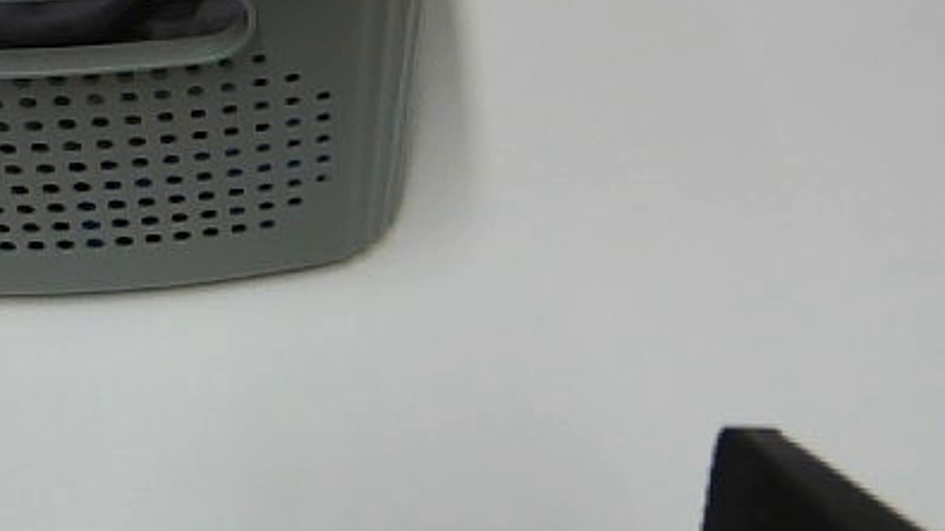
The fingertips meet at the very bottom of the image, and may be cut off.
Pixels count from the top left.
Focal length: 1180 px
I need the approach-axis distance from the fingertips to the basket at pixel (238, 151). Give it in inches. That'd be 10.8 in.
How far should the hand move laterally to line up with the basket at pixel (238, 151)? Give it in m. 0.029 m to the left to line up with the basket at pixel (238, 151).
